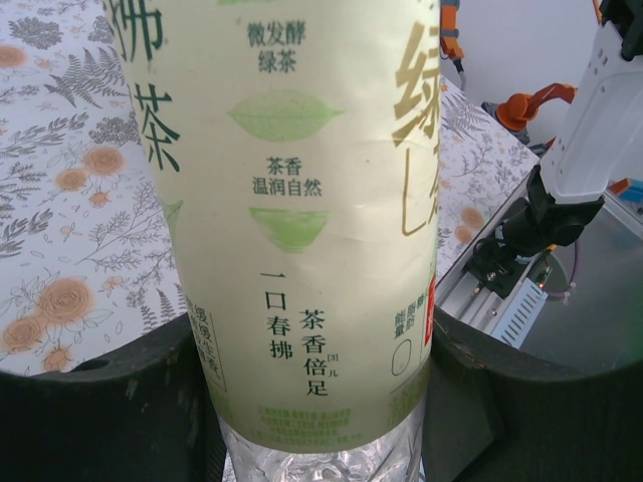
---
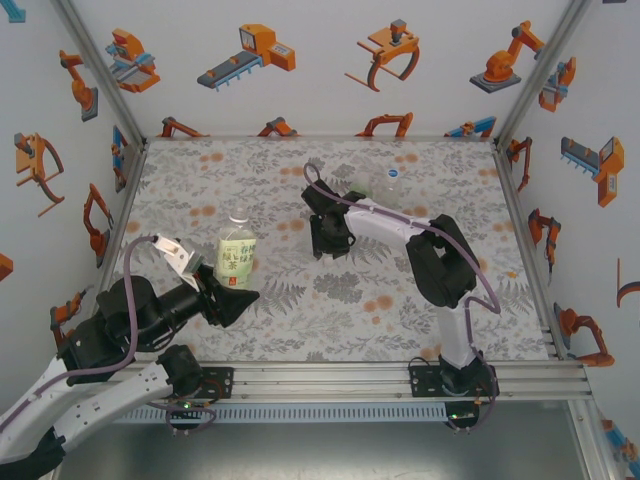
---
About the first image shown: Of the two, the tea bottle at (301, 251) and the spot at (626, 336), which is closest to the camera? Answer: the tea bottle at (301, 251)
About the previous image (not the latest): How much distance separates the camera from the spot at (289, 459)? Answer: roughly 0.086m
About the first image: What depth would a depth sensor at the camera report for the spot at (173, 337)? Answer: roughly 0.090m
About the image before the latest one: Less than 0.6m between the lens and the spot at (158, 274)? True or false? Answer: true
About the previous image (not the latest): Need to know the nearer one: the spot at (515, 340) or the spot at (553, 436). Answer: the spot at (553, 436)
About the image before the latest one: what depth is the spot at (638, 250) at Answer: roughly 0.686m
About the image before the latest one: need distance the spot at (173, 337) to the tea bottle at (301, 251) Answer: roughly 0.046m
